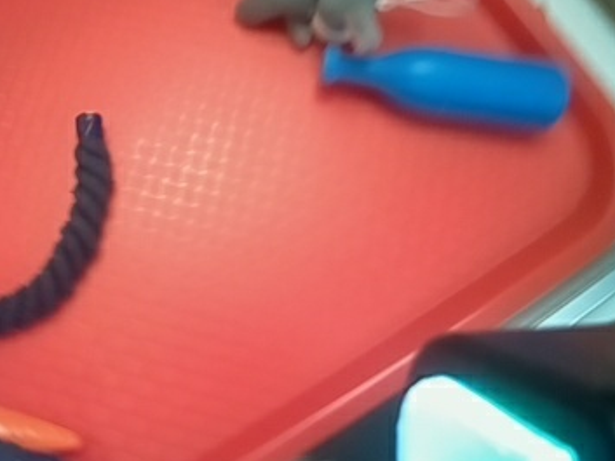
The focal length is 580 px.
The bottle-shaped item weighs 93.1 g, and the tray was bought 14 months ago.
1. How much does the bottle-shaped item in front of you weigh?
The bottle-shaped item weighs 93.1 g.
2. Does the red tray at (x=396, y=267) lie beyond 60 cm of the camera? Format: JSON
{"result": false}
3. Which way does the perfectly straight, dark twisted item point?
The dark twisted item isn't straight; it bends in a curve.
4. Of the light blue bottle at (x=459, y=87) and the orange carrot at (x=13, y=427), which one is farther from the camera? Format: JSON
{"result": "light blue bottle"}
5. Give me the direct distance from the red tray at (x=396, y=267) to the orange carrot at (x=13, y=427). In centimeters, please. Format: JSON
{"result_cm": 18.2}
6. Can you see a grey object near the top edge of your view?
Yes, there is a grey object at the top, partly cut off by the edge.
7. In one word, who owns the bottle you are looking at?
Unknown
